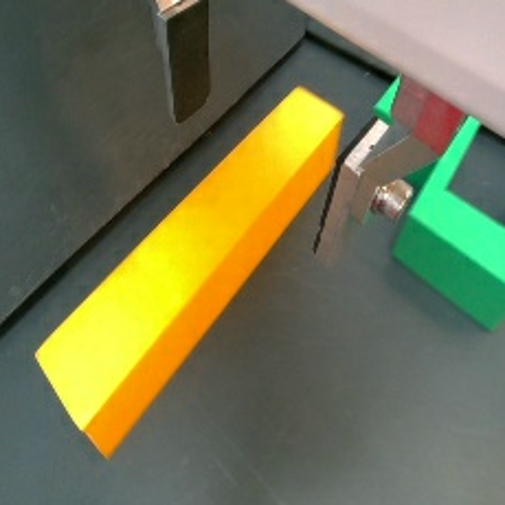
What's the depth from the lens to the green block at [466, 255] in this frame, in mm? 179 millimeters
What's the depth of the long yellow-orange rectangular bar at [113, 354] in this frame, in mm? 148 millimeters
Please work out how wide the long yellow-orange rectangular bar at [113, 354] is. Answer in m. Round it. 0.05 meters
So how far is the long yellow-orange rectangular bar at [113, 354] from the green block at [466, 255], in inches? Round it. 7 inches
